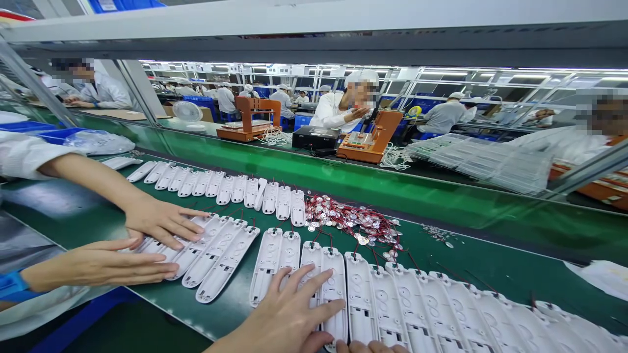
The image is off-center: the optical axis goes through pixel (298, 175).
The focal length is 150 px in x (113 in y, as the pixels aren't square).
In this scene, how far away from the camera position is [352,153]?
713 millimetres

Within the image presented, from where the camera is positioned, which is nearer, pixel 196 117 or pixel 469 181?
pixel 469 181

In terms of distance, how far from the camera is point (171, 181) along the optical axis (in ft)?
1.481

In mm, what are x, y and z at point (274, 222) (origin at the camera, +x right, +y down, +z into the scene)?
(-55, 145, 350)

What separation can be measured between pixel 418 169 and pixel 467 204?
0.270 metres

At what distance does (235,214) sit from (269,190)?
0.120 meters

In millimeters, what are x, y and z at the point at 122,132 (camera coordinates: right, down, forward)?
(-2228, -710, 1911)

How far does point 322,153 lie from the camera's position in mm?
732

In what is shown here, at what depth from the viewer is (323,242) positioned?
0.307m

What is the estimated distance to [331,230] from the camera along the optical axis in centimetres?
34.1

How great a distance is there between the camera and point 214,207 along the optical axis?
1.259 feet

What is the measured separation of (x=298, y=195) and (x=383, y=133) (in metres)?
0.532

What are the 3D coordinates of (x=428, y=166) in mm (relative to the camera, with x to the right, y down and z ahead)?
(594, -49, 691)

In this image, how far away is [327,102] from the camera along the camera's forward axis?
3.540 feet

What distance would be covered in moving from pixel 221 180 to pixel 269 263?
33.1 cm

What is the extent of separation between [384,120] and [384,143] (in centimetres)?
12.2

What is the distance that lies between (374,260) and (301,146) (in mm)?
724

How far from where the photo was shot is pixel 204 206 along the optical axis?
15.23 inches

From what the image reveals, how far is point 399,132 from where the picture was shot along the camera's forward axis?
3782 millimetres
